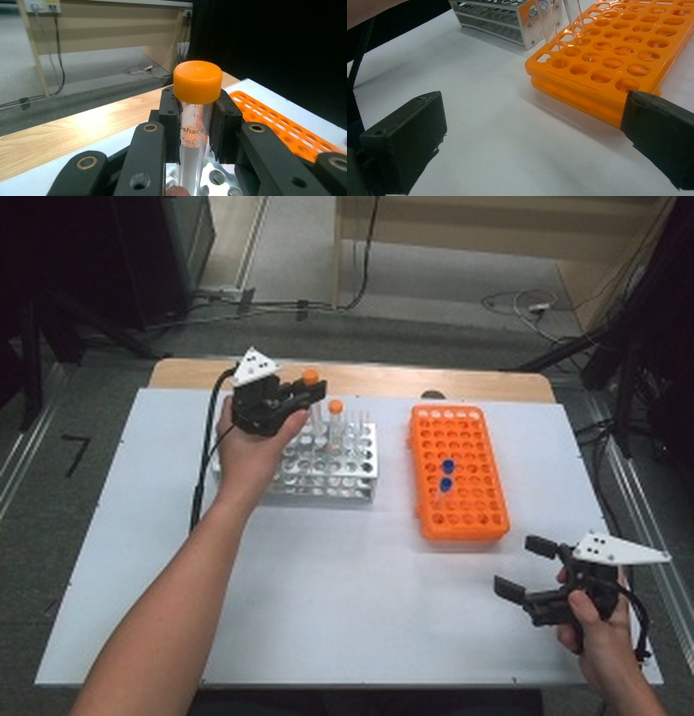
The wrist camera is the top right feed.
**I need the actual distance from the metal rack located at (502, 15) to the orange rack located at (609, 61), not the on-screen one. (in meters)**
approx. 0.21m

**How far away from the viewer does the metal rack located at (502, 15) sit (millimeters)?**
approx. 310mm

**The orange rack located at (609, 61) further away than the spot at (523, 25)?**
no

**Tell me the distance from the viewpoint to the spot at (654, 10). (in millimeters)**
approx. 215mm

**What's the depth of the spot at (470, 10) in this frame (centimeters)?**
approx. 37cm

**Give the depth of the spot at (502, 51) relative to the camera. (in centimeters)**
approx. 33cm

